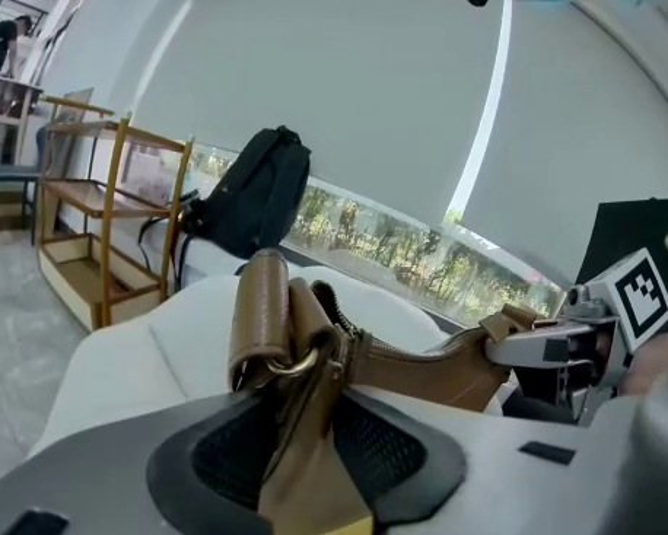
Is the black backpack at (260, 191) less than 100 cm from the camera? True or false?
true
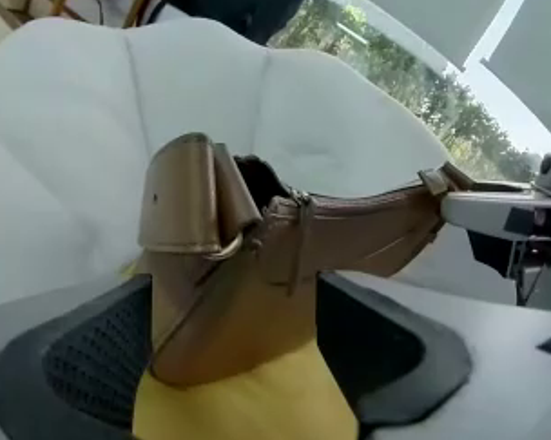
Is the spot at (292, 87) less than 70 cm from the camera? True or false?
true
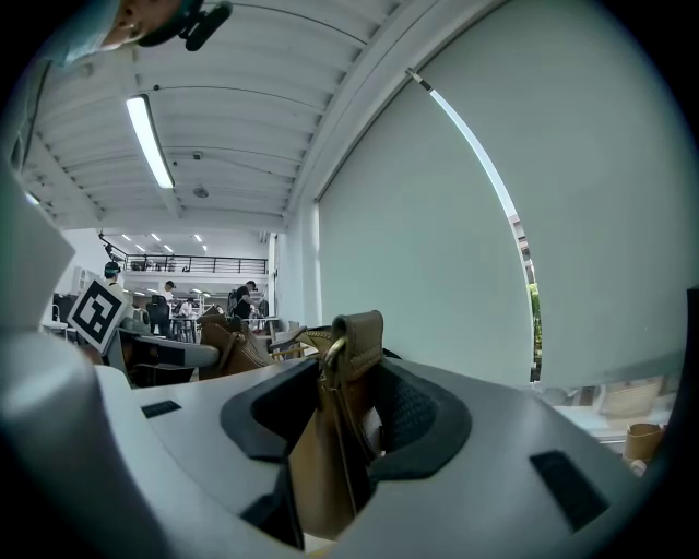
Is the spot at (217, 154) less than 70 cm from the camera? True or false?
false
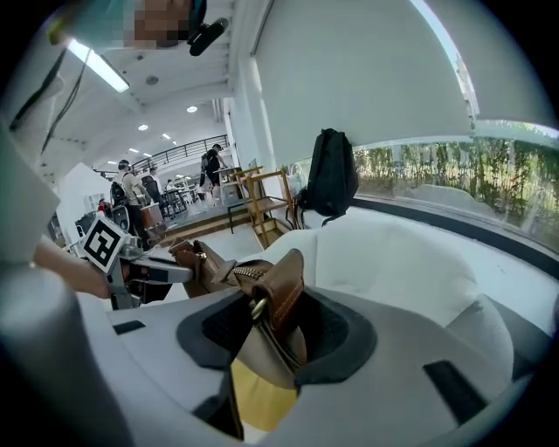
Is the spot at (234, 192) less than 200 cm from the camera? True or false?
false
